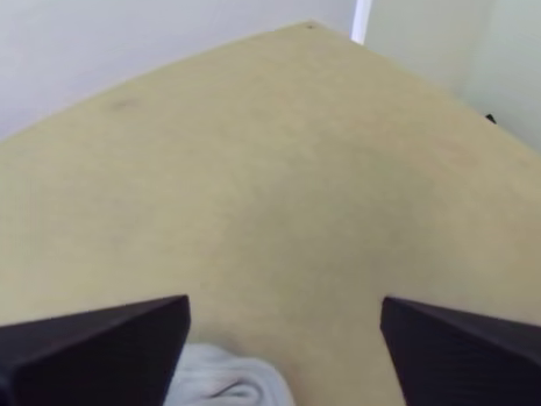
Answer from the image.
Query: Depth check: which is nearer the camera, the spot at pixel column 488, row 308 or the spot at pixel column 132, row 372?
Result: The spot at pixel column 132, row 372.
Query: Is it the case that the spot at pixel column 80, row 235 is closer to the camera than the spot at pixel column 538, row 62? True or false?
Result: True.
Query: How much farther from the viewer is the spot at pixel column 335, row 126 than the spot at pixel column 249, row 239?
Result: 3.5 in.
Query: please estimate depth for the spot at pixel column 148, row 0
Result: 17.6 in.
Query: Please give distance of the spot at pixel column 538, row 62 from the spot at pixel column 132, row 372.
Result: 67.2 in.
